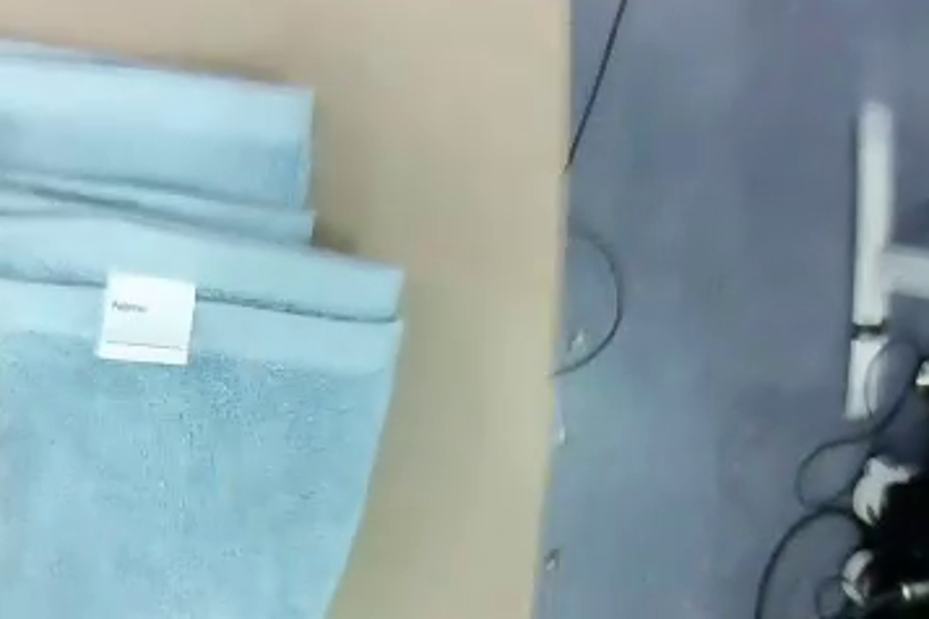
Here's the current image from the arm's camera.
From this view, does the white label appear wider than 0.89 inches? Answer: Yep
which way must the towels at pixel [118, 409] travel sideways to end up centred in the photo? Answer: Right
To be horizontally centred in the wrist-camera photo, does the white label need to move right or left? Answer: Right
